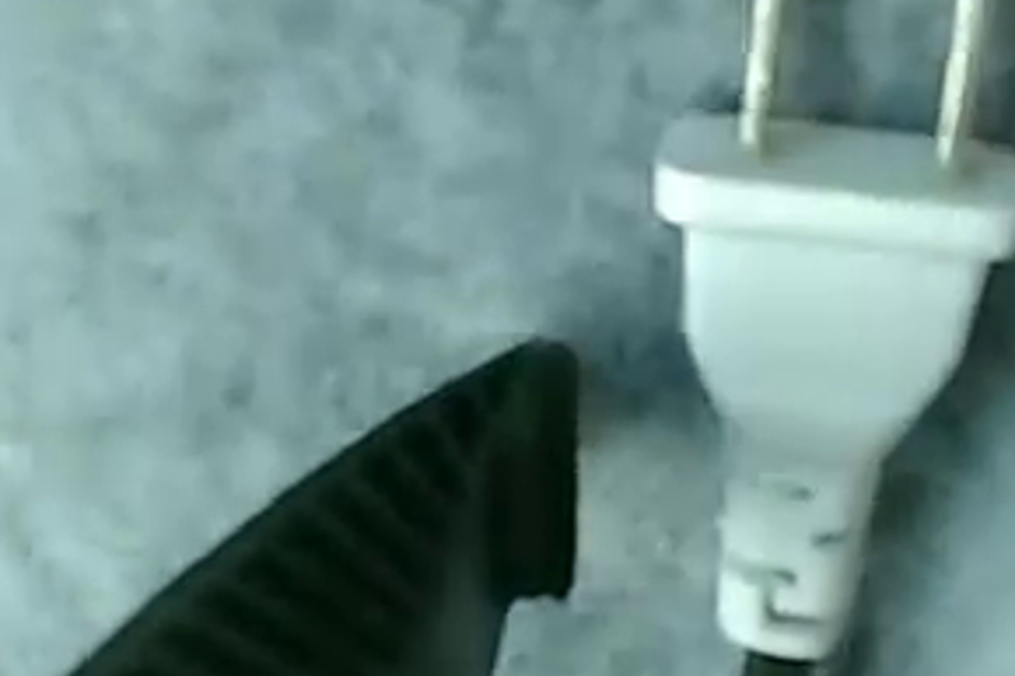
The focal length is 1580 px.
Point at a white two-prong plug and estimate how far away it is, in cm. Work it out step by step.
Location: (845, 246)
Endpoints: (659, 208), (964, 350)
Apparent size = √((964 - 659)² + (350 - 208)²) = 336 px
Real size ≈ 2.5 cm
Depth = focal length × real size / apparent size = 1580 × 2.5 / 336 = 11.8 cm
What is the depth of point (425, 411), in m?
0.113
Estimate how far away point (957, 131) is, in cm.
11.4
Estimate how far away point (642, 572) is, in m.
0.138
